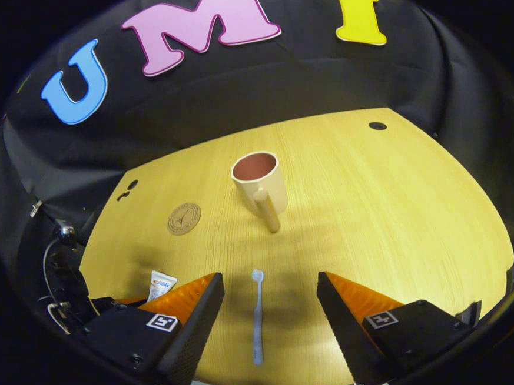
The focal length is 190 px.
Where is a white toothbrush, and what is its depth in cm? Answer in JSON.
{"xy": [257, 275], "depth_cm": 25.6}
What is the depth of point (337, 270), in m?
0.23
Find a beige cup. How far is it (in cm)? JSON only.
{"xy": [257, 170], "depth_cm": 32.4}
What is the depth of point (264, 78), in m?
0.41
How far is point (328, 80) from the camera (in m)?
0.42
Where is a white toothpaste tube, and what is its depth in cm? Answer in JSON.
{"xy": [162, 282], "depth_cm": 27.6}
